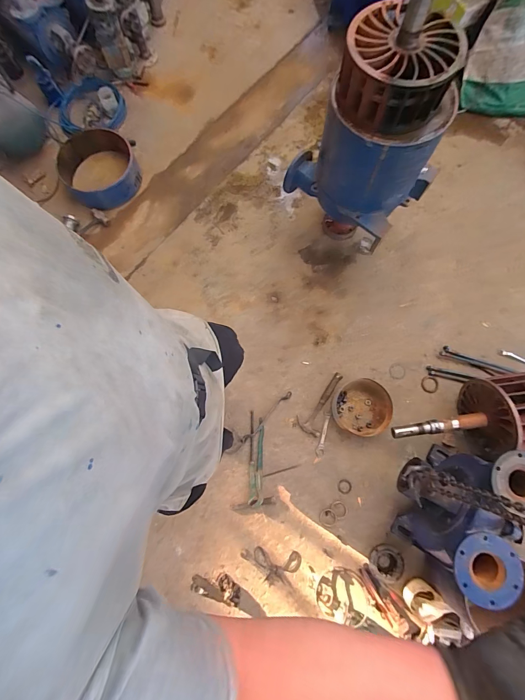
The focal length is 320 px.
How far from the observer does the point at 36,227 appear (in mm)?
264

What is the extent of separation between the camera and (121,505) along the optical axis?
10.33 inches

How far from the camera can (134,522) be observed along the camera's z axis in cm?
27.9

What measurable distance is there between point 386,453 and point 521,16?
227.4cm

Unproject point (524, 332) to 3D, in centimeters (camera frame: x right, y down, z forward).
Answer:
(129.0, -8.8, 157.7)

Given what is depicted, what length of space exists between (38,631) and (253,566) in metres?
1.405

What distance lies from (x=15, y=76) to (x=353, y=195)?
208.3 centimetres

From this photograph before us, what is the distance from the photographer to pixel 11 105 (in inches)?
59.96

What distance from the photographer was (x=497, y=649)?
1.080 ft

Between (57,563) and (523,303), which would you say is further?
(523,303)

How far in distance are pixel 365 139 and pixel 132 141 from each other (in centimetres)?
140.2

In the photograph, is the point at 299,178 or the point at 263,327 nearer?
the point at 299,178

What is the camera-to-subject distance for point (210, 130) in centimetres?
183.5

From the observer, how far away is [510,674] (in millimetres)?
309

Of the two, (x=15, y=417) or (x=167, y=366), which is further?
(x=167, y=366)

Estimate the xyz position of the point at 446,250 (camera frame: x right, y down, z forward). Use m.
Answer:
(0.966, -0.521, 1.675)

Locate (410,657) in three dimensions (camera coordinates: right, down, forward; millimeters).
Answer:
(152, 317, 329)

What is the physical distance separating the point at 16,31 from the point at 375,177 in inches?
84.32

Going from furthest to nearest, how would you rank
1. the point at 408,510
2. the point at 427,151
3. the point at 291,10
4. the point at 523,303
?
the point at 291,10, the point at 523,303, the point at 408,510, the point at 427,151

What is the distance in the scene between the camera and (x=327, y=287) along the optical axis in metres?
1.634

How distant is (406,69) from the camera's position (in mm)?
903

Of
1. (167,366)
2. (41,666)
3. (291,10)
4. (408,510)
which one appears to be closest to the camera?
(41,666)

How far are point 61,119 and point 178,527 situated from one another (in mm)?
2298
